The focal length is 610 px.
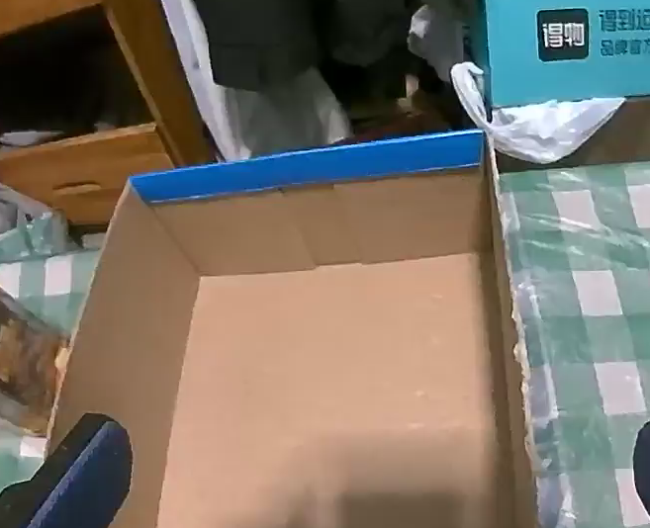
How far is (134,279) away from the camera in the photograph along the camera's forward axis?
0.371 metres

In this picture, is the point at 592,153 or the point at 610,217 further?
the point at 592,153

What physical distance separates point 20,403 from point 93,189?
0.638m

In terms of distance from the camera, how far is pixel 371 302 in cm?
40.8

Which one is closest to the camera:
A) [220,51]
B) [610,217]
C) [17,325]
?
[17,325]

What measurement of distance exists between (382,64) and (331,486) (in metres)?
0.722

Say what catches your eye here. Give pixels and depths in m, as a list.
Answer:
- open cardboard box (305, 416): 0.373 m

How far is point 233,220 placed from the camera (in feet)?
1.293

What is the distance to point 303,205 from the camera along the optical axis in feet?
1.229

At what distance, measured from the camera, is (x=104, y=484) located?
96 millimetres

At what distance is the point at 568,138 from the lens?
0.556m

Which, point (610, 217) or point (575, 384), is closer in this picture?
point (575, 384)

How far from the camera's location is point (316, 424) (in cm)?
36.8

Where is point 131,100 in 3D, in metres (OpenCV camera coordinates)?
(-0.341, -0.280, 0.989)

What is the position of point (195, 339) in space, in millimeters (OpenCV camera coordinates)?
(-93, 54, 427)

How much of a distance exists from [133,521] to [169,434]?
0.232 feet

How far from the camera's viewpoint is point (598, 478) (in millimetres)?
301

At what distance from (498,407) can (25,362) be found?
0.306 m
